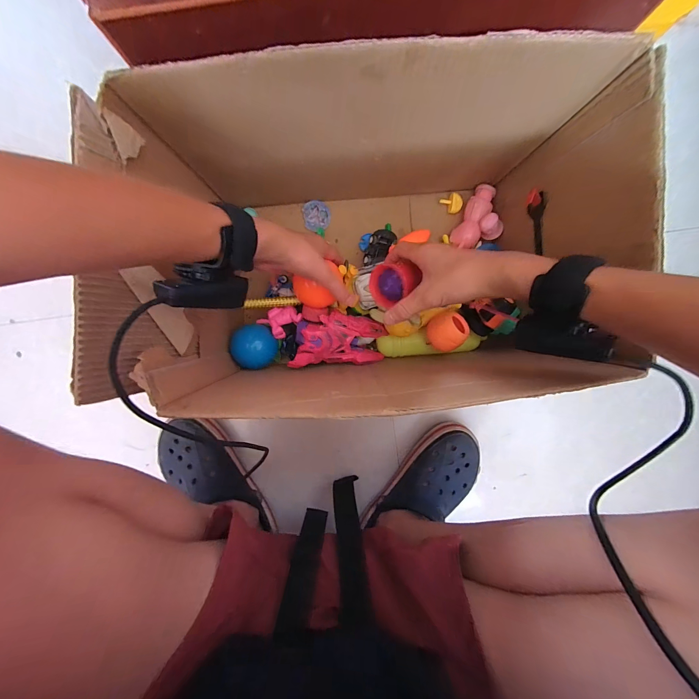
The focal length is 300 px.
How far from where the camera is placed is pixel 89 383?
252 millimetres

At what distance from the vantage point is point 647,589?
0.515 feet

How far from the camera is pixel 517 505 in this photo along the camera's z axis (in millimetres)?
507

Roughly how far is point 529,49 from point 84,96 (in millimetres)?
338

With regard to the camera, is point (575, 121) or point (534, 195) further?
point (534, 195)

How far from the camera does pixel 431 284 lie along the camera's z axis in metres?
0.290

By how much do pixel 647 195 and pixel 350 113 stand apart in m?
0.269

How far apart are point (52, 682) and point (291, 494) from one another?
1.246 feet

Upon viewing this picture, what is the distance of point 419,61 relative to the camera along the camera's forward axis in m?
0.231

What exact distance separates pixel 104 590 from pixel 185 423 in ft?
1.033

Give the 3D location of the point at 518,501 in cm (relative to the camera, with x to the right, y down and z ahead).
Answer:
(28.8, 26.0, 50.6)

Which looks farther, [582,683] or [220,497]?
[220,497]

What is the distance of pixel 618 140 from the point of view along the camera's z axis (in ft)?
0.852

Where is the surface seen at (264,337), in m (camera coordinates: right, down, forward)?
(-0.120, -0.017, 0.419)

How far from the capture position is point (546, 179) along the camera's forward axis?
0.340m

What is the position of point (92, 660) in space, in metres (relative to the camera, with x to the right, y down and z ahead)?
(-0.125, 0.152, 0.145)

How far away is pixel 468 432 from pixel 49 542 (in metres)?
0.463

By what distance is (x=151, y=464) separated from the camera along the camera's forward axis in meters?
0.500

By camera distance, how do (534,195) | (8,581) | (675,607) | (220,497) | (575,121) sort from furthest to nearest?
(220,497) > (534,195) > (575,121) > (675,607) > (8,581)

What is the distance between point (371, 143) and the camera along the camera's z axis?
0.331 metres

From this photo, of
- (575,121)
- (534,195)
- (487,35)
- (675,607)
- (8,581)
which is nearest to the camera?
(8,581)

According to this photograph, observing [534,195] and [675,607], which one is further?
[534,195]

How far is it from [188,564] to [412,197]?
19.97 inches
